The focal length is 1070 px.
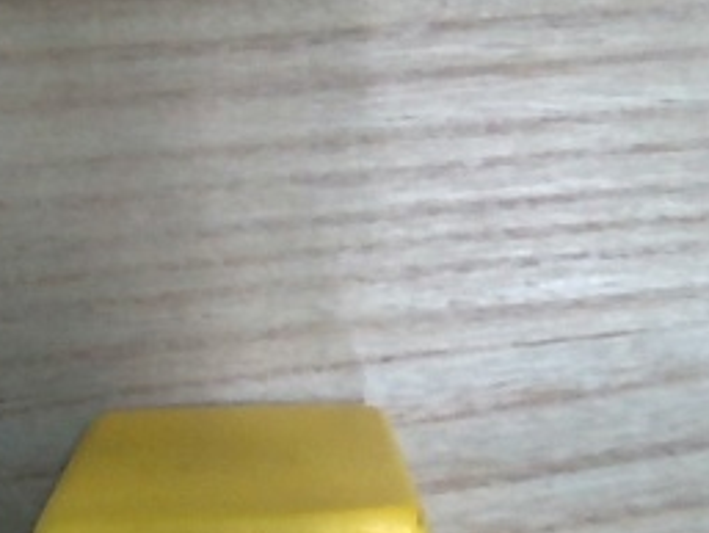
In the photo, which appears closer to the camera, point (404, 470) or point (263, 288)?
point (404, 470)

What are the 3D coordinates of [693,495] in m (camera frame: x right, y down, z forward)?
(0.061, 0.041, 0.196)

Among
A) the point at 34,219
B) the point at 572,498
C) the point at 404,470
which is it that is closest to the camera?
the point at 404,470

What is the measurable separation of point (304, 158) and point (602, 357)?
63mm

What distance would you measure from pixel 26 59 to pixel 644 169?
0.104m

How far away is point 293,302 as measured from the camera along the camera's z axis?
0.180 m

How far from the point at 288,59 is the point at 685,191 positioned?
7.2 cm

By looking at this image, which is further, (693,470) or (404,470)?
(693,470)

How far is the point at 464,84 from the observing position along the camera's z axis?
0.178 metres

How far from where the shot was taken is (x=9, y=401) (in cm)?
17.6

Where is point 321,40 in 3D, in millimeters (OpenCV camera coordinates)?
(-5, -37, 173)

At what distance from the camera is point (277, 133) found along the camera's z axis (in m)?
0.175

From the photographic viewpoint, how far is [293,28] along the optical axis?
6.79 inches

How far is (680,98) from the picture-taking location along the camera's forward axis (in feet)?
0.602

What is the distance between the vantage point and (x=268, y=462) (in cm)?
15.2

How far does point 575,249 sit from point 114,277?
0.078 metres

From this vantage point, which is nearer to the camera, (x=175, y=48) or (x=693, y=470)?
(x=175, y=48)

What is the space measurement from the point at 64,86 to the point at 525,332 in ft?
0.287

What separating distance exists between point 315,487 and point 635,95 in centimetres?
8.8

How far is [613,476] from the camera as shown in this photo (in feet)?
0.633

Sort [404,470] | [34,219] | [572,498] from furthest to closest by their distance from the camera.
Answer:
[572,498] > [34,219] > [404,470]

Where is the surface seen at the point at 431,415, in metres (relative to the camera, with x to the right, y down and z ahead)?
(0.013, 0.026, 0.186)

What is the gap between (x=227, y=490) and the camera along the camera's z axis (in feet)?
0.467
